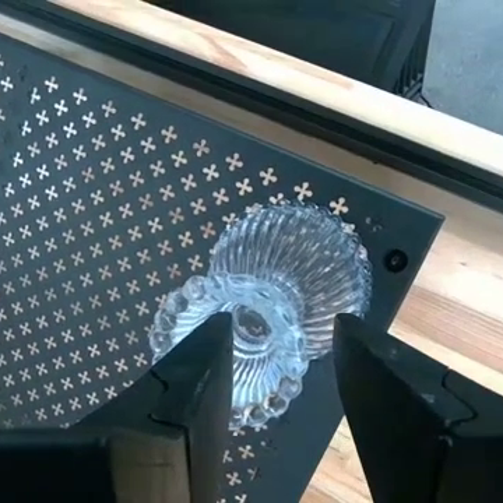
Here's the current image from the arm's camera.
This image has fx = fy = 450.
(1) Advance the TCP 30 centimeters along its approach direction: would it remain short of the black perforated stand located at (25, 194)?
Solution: no
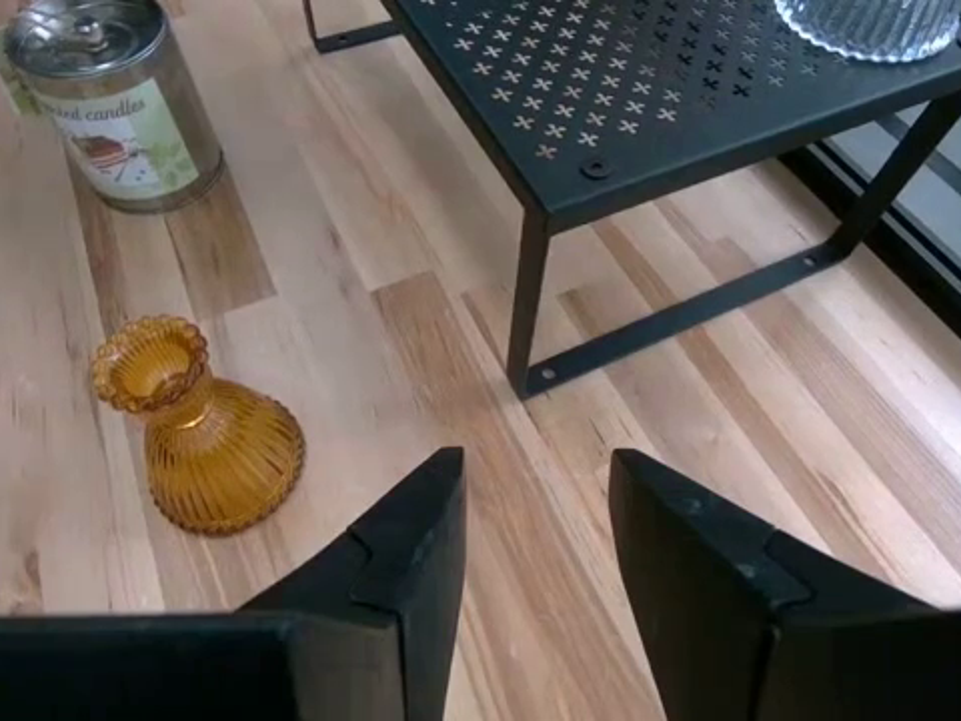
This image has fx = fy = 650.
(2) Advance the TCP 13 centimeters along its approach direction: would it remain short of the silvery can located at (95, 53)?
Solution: yes
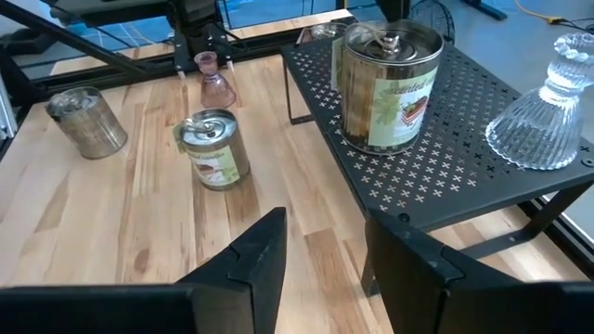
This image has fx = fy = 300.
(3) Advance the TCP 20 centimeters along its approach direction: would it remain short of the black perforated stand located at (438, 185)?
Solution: no
